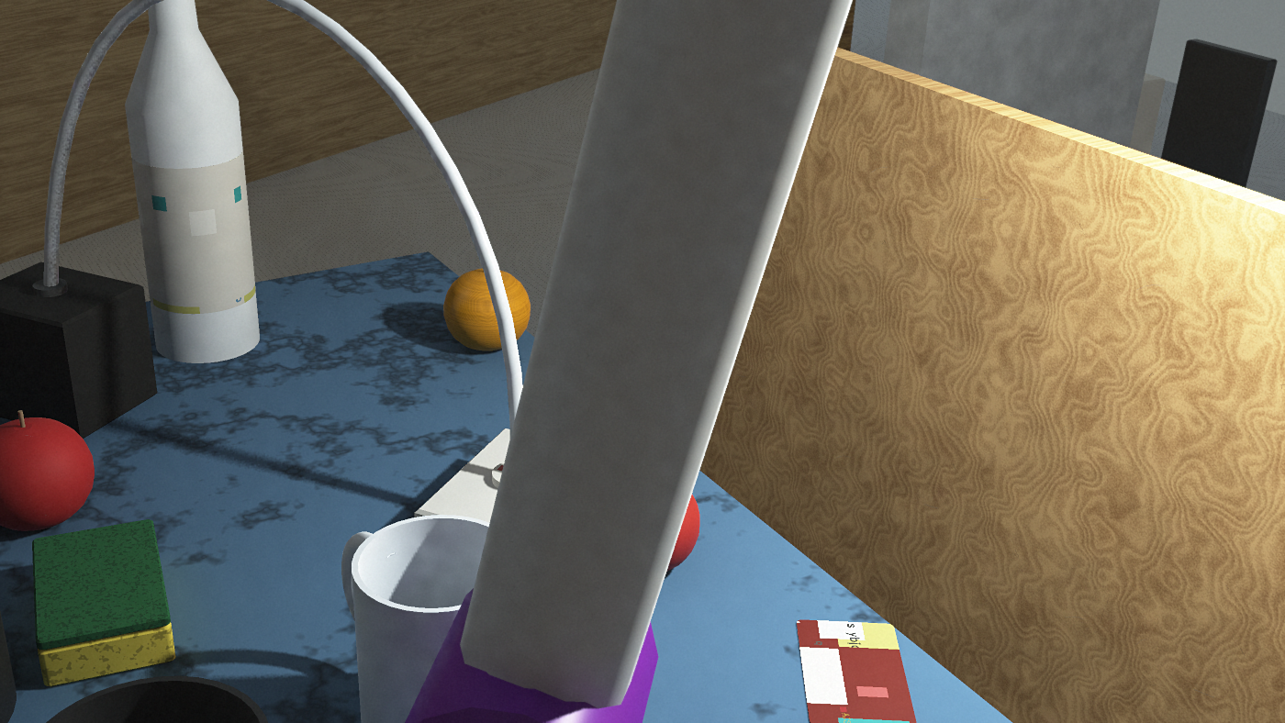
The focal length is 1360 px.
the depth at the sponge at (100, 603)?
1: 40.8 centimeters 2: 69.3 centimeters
2
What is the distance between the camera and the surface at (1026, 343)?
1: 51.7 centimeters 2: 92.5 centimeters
2
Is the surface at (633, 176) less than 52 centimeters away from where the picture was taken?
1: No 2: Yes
2
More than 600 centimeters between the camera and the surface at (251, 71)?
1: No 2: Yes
1
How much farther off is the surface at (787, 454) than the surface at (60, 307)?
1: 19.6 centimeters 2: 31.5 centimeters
2
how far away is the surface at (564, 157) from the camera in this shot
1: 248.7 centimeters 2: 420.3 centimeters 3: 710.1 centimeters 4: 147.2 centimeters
2
